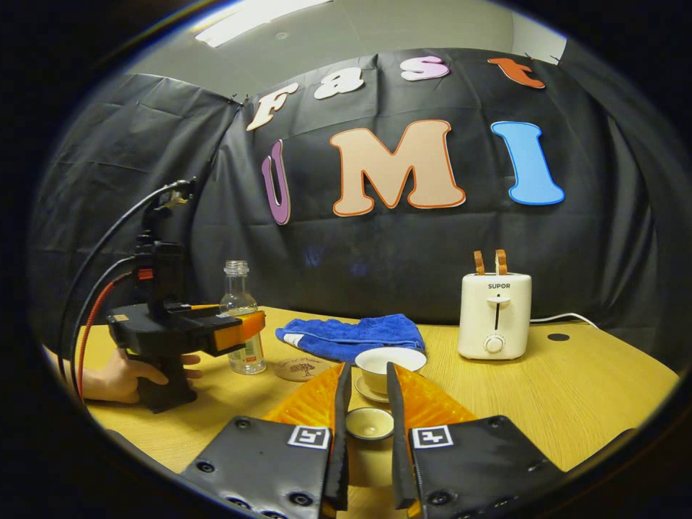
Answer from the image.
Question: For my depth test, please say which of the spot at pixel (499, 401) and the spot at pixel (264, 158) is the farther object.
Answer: The spot at pixel (264, 158).

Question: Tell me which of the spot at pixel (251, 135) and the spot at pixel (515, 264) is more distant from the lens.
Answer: The spot at pixel (251, 135).

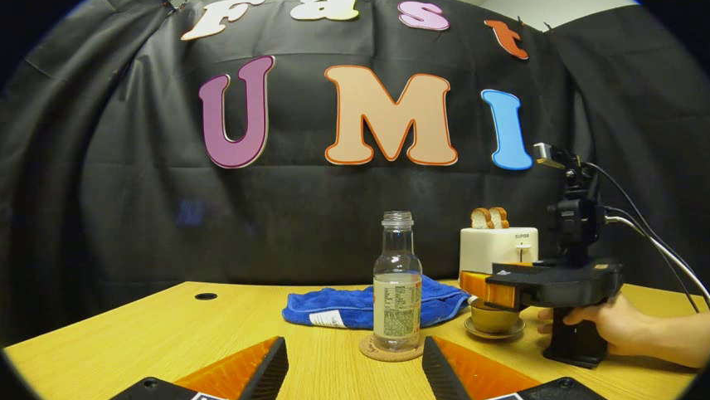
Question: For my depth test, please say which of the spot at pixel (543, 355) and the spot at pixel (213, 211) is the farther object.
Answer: The spot at pixel (213, 211).

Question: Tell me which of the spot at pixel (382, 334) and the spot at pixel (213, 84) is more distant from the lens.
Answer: The spot at pixel (213, 84).

